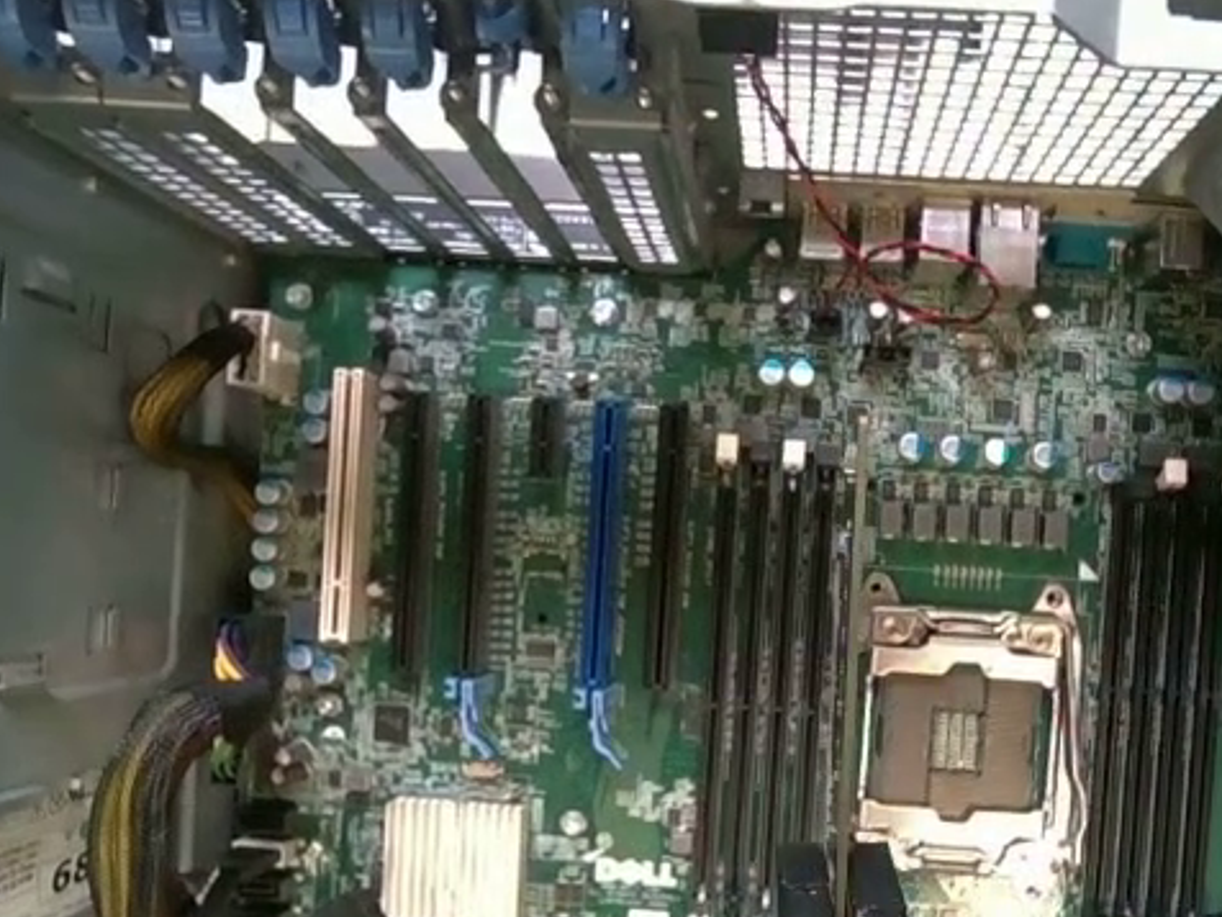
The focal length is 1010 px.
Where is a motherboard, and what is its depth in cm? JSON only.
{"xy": [661, 581], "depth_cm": 31.8}
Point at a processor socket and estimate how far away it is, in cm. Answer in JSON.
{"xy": [963, 728], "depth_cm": 32.1}
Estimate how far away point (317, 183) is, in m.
0.26
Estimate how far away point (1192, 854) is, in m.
0.32
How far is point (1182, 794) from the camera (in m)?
0.32
